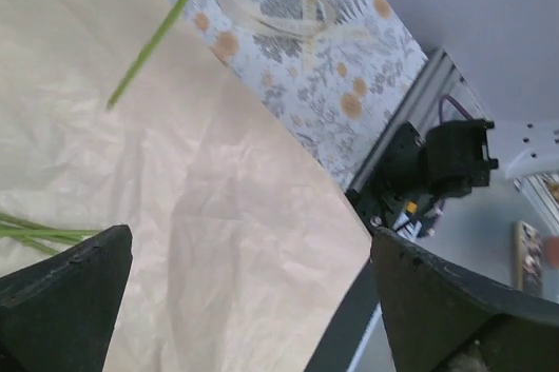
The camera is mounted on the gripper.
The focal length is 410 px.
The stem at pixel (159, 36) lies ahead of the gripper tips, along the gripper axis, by 320 mm.
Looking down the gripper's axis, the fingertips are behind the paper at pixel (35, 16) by 286 mm.
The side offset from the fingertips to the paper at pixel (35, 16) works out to 207 mm left.
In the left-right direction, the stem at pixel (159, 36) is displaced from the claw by 101 mm left.
